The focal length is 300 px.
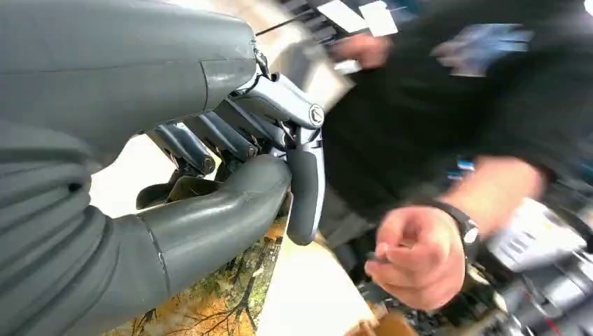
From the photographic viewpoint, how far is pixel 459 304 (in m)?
1.861
